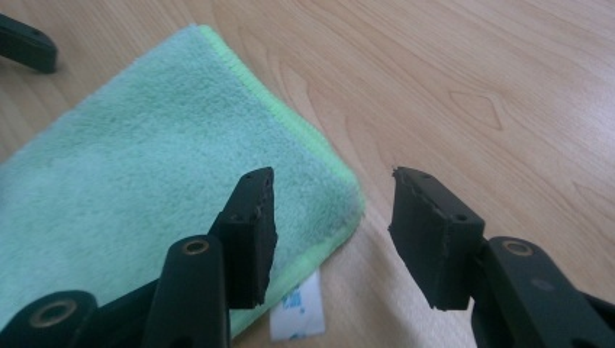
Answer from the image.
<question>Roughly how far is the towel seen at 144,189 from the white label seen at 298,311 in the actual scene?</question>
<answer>Approximately 3.2 inches</answer>
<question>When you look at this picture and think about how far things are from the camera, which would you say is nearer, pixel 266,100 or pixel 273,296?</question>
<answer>Pixel 273,296</answer>
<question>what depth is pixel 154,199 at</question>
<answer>Approximately 5.0 inches</answer>
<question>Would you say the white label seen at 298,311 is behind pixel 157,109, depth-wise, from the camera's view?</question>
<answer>No</answer>
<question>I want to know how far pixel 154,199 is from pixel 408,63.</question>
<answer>Approximately 5.7 inches</answer>
